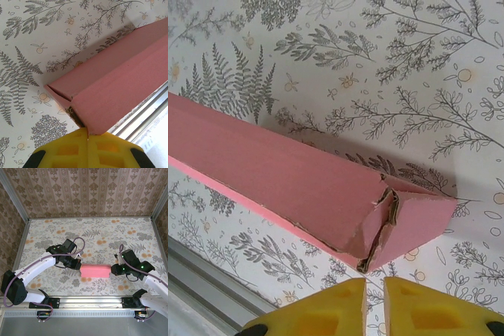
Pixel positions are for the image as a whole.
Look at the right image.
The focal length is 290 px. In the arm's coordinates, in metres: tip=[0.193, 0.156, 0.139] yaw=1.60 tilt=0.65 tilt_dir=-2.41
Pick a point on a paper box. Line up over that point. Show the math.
Paper box: pixel (278, 179)
Going straight down, the gripper lands at: (451, 234)
Gap right in the picture ≈ -0.035 m
Gap up in the picture ≈ 0.036 m
Picture right, in the arm's axes = (cos(yaw), sin(yaw)) = (cos(1.60), sin(1.60)) = (-0.029, 1.000)
Picture up, in the arm's axes = (-sin(yaw), cos(yaw)) = (-1.000, -0.029)
Move = gap right * picture right + gap up * picture up = -0.035 * (-0.029, 1.000) + 0.036 * (-1.000, -0.029) = (-0.035, -0.036) m
Goal = tip + move = (0.193, 0.156) + (-0.035, -0.036) = (0.158, 0.120) m
Length of the move = sqrt((-0.035)^2 + (-0.036)^2) = 0.050 m
Lined up to begin with (within 0.02 m)? 0.050 >= 0.02, so no
